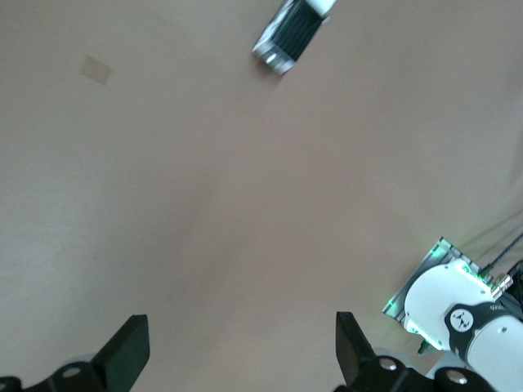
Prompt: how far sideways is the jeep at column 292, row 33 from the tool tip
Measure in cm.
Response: 4.4 to the right

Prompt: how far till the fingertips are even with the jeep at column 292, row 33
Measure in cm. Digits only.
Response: 24.1

